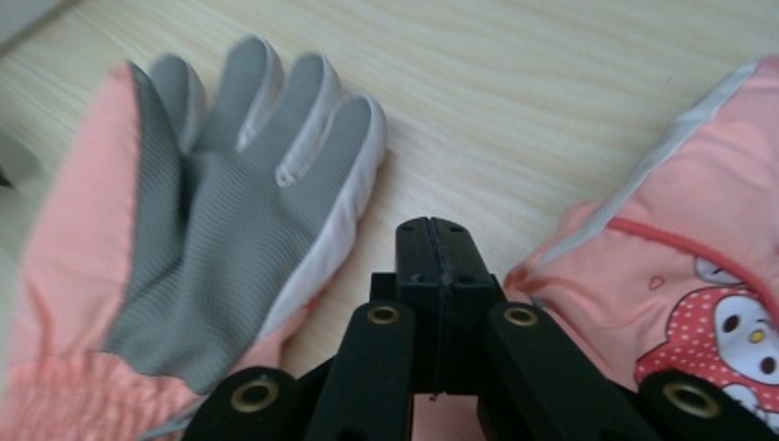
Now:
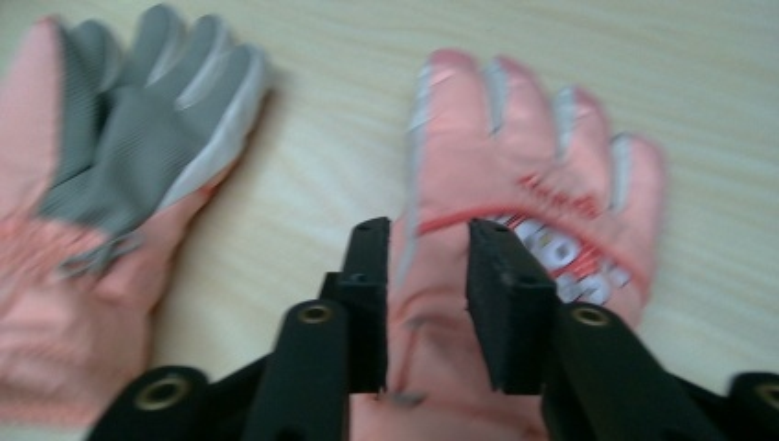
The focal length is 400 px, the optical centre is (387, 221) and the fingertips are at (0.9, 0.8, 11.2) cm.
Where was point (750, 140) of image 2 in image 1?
out of view
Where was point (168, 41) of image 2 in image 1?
[261, 87]
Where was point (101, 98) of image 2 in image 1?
[184, 166]
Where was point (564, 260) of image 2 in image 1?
out of view
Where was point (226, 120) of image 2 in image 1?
[340, 204]
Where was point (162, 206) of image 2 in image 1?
[261, 337]
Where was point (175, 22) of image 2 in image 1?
[271, 64]
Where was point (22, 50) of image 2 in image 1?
[93, 111]
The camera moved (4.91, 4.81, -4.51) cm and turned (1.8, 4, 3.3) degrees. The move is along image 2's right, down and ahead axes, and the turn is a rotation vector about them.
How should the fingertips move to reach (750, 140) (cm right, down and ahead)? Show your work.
Match in image 1: out of view, so can't triangulate
Estimated depth ~ 18.1 cm
Right of the camera ~ 16.6 cm
Down from the camera ~ -3.7 cm
From the fingertips = (right, down, depth) - fingertips = (16.6, -3.7, 18.1) - (0.9, 0.8, 11.2) = (15.7, -4.5, 6.9) cm
Between the fingers? no
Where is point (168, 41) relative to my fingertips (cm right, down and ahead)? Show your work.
Match in image 1: (261, 87)
Lens distortion: small
Without the rotation = (261, 87) rotated by (-1.8, -4, -3.3) degrees = (224, 106)
Parallax in y = 106 - 41 = 65 px
Pixels from centre = 106 - 221 = -115 px
Depth = (focal length * move down - pixels from centre * move ahead) / parallax = (400 * 4.81 - (-115) * (-4.51)) / 65 = (1924 - 518.65) / 65 = 1405.35 / 65 = 21.6 cm
Right of the camera ~ -12.0 cm
Down from the camera ~ -9.8 cm
From the fingertips = (right, down, depth) - fingertips = (-12.0, -9.8, 21.6) - (0.9, 0.8, 11.2) = (-12.9, -10.6, 10.4) cm
Between the fingers? no
